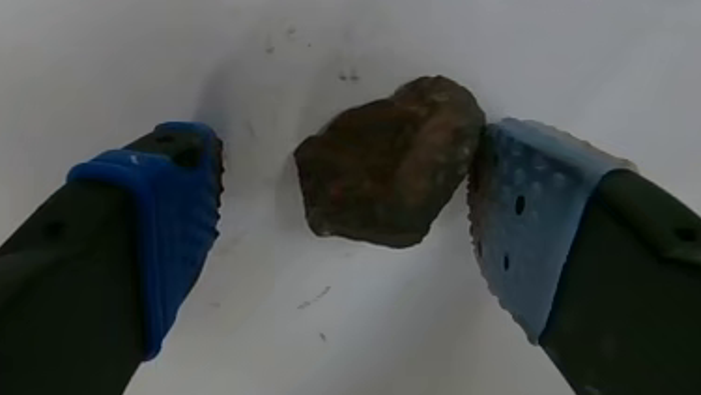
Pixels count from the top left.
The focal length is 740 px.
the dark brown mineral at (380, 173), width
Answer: 2.9 cm.
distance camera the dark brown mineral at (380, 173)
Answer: 10.7 cm.
